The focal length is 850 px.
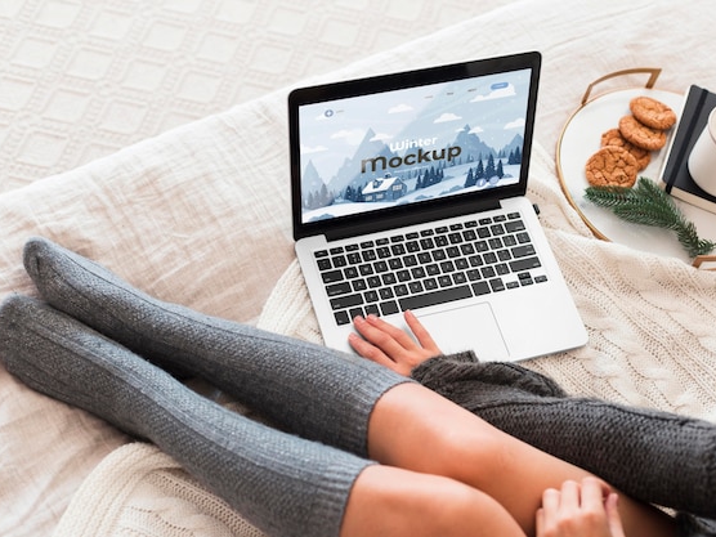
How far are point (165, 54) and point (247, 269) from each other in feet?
2.17

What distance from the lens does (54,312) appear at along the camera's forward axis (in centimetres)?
101

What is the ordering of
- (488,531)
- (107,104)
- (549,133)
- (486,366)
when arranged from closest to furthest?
(488,531)
(486,366)
(549,133)
(107,104)

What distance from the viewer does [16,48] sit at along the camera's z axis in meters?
1.51

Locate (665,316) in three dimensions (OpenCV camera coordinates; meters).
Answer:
(0.38, 0.06, 1.03)

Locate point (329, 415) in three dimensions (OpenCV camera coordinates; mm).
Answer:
(-31, 156, 901)

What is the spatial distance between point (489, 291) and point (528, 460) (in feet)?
0.79

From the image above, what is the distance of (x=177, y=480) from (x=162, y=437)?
0.18 ft

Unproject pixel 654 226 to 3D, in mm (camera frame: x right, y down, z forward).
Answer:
(379, -54, 1077)

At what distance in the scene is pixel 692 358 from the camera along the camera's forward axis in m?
1.00

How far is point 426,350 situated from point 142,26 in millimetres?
922

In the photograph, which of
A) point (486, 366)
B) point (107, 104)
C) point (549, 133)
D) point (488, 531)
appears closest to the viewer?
point (488, 531)

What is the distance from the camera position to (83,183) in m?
1.07

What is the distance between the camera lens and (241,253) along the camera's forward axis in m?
1.05

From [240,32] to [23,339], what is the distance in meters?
0.82

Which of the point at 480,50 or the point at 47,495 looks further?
the point at 480,50

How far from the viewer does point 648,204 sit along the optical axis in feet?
3.46

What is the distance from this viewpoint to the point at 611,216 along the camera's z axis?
1.09 metres

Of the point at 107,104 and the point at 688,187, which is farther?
the point at 107,104

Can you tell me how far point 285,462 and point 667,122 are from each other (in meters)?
0.68

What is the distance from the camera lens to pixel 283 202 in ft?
3.56

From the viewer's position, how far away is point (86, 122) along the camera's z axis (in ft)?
4.80
